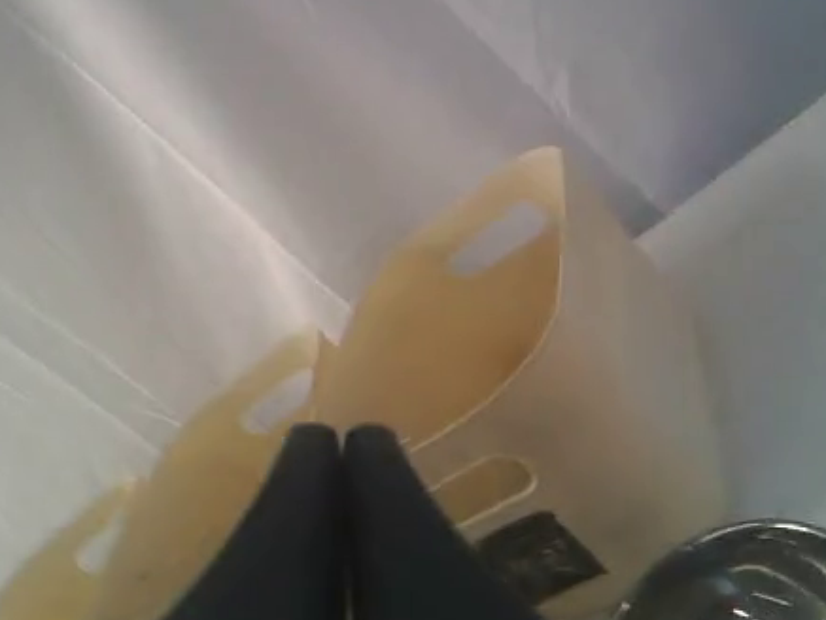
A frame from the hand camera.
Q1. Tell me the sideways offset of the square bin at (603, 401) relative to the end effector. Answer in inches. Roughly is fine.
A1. 5 in to the right

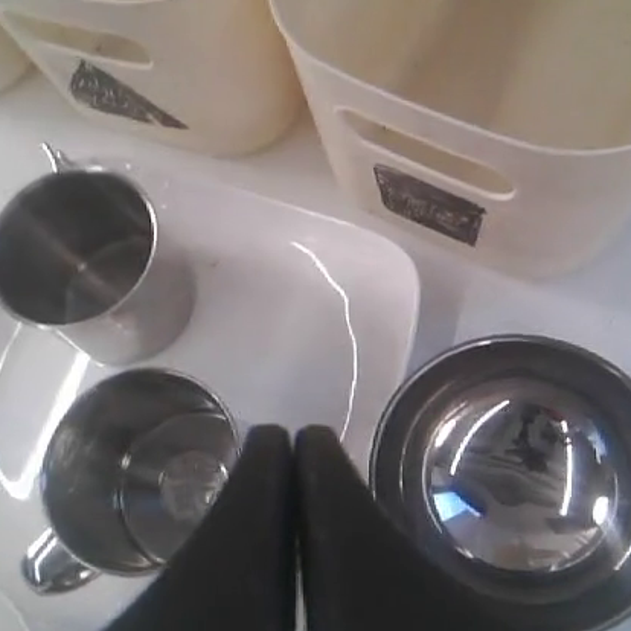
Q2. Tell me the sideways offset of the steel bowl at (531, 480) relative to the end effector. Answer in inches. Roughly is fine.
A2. 4 in to the right

